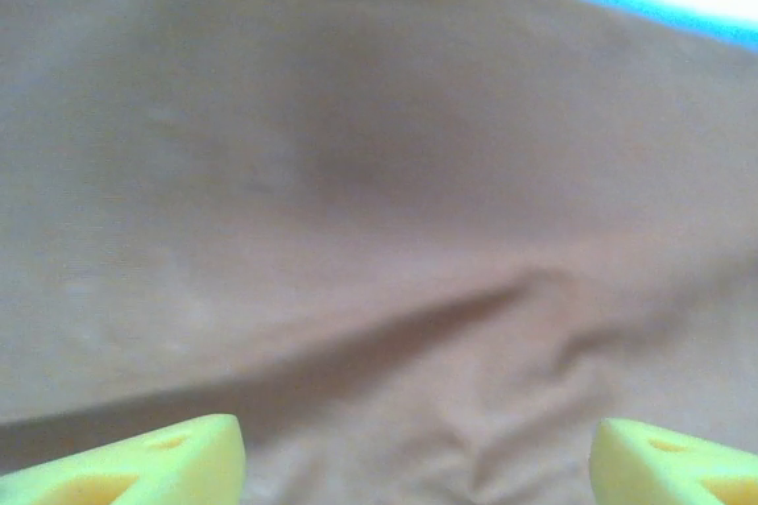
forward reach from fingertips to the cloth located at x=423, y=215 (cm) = 12
